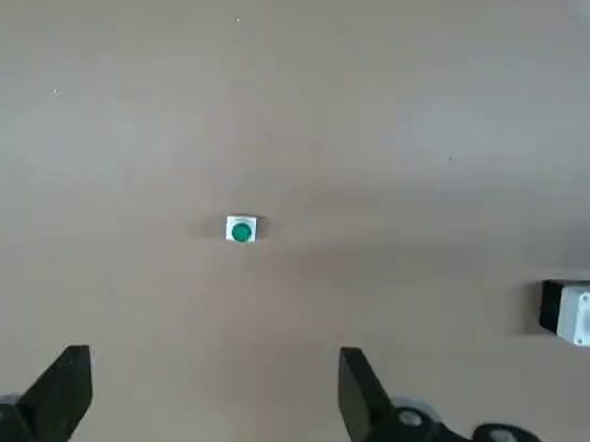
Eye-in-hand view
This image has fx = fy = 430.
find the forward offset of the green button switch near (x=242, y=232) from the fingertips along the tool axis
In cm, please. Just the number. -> 36.4
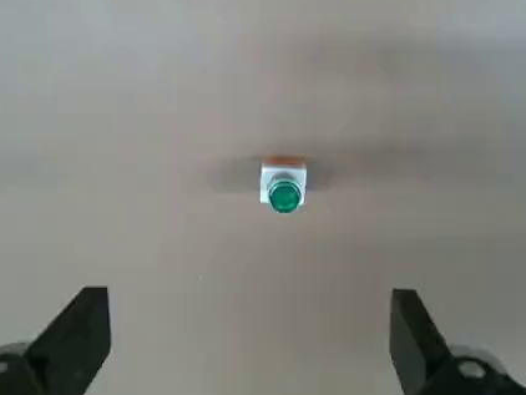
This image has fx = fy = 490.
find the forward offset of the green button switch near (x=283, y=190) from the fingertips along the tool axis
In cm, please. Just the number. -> 22.2
